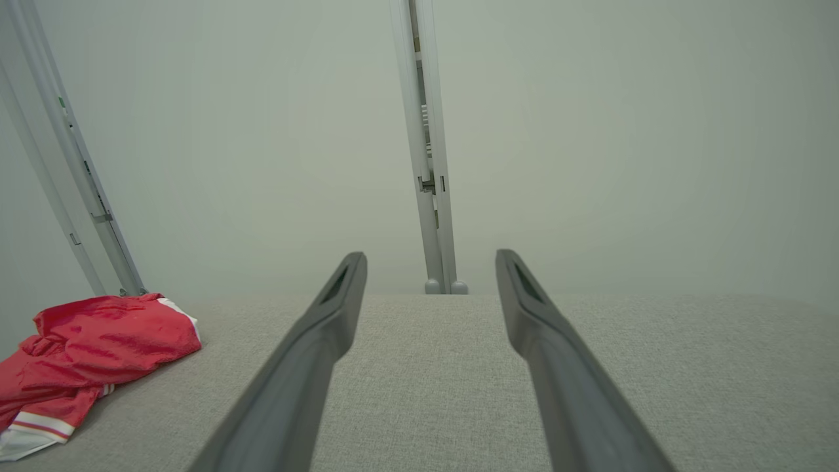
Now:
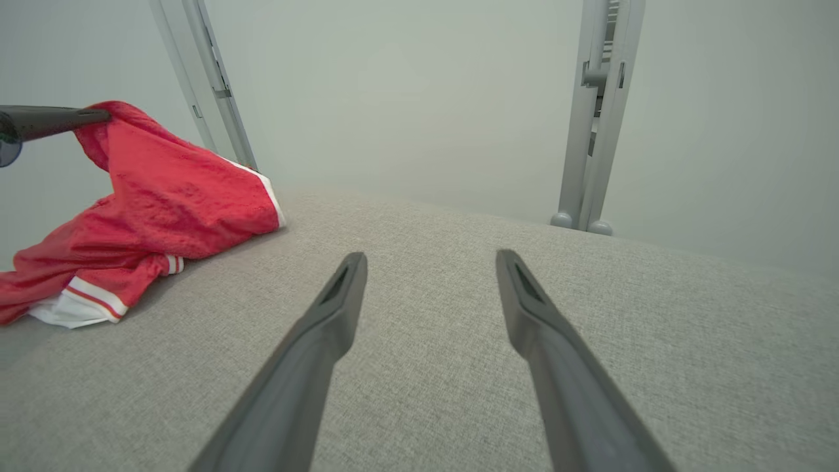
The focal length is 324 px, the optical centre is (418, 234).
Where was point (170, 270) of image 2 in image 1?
[104, 392]
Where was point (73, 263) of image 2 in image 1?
[18, 401]
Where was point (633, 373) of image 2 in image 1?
[436, 371]
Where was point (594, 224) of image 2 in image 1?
[454, 284]
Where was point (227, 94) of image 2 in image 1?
[107, 218]
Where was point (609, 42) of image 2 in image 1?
[431, 161]
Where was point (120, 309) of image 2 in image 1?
[68, 430]
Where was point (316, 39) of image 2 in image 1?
[204, 167]
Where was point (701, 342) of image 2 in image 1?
[474, 346]
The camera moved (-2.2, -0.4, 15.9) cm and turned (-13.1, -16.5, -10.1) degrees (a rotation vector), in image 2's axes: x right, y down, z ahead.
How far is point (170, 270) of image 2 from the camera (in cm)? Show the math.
In image 1: (104, 392)
Lens distortion: too large to triangulate
Depth ≈ 29.6 cm
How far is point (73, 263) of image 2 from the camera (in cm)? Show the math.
In image 1: (18, 401)
Lens distortion: too large to triangulate
Depth ≈ 25.9 cm
